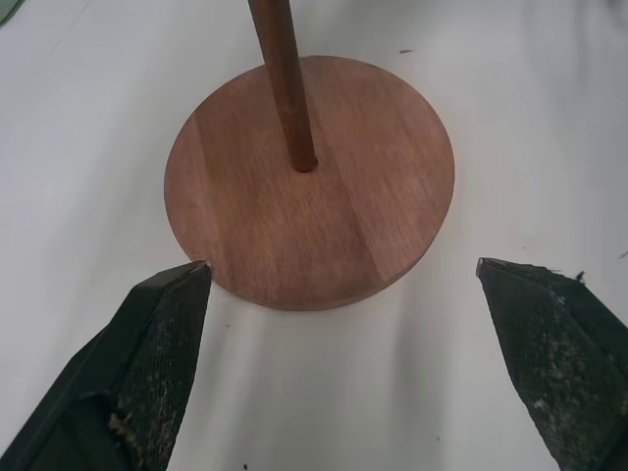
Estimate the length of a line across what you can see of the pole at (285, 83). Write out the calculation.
Actual span ≈ 1.1 cm
Endpoints: (272, 87), (302, 79)
Apparent span = √((302 - 272)² + (87 - 79)²) = 31 px
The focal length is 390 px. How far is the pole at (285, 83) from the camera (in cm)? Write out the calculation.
Distance = focal length × actual span / apparent span = 390 × 1.1 / 31 = 13.8 cm
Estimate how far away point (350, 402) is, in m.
0.16
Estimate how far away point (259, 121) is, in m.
0.20
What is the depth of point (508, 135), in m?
0.20
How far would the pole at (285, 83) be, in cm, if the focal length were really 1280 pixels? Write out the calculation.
Distance = focal length × actual span / apparent span = 1280 × 1.1 / 31 = 45.4 cm
